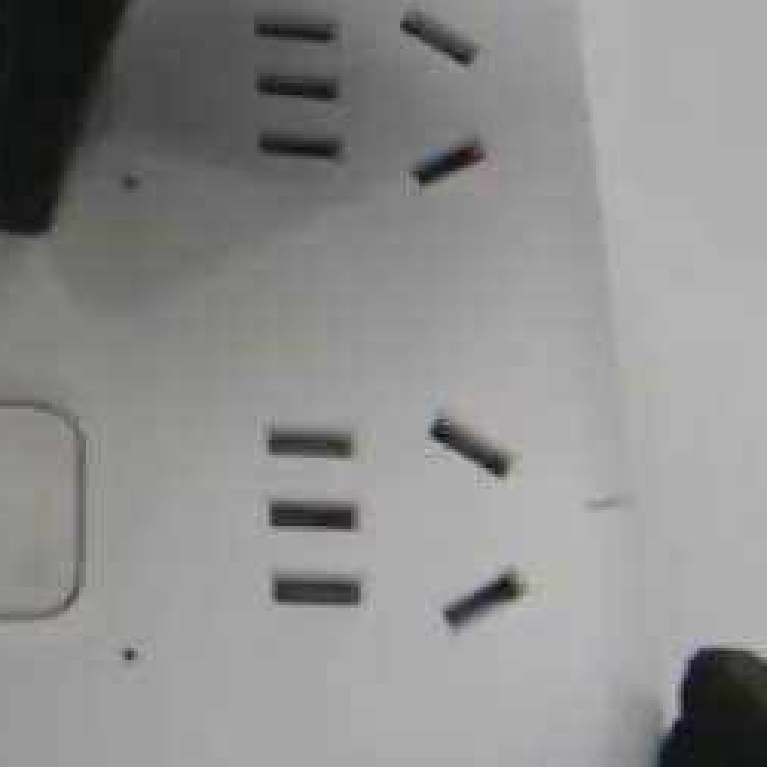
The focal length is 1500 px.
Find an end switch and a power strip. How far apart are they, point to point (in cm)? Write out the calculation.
End switch: pixel (7, 511), depth ≈ 11.6 cm
Power strip: pixel (203, 734), depth ≈ 11.2 cm
Gap in the image plane ≈ 2.2 cm
Depth gap = 11.6 − 11.2 = 0.4 cm
Distance = √(gap in the image plane² + depth gap²) = √(2.2² + 0.4²) = 2.2 cm
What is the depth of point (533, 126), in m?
0.135
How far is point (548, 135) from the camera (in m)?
0.135
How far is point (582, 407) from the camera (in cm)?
12.6
